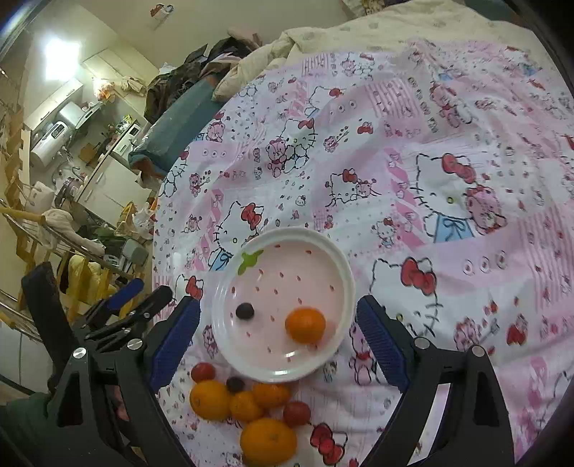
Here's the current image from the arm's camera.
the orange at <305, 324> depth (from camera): 20.7 cm
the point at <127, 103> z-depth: 193.3 cm
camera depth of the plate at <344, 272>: 23.8 cm
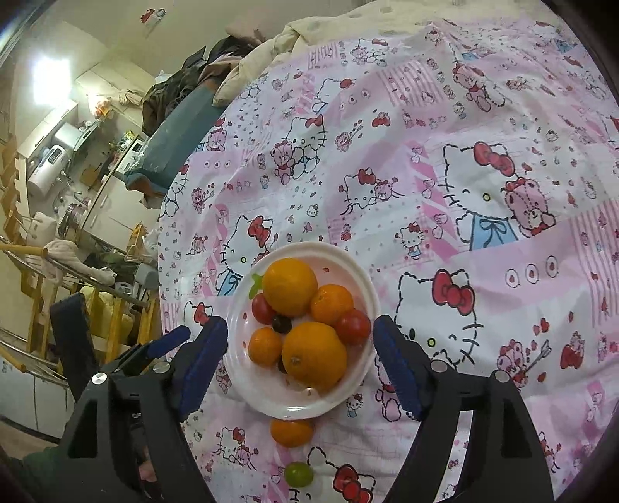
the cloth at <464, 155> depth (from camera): 20.4 cm
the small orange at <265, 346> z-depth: 23.9 cm
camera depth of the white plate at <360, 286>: 22.5 cm
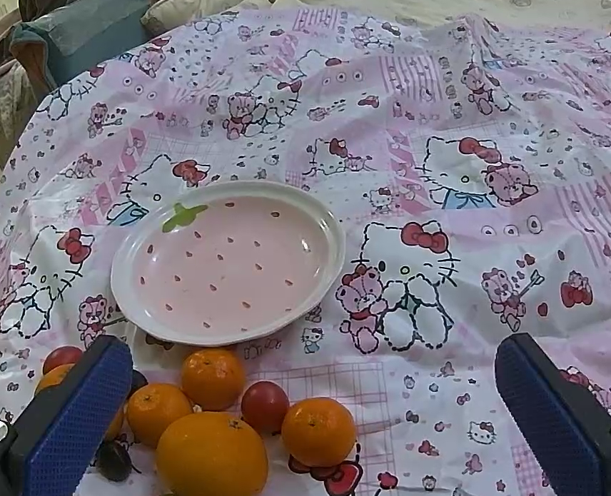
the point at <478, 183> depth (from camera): 41.8 cm
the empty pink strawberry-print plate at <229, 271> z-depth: 38.1 cm
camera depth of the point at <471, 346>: 29.4 cm
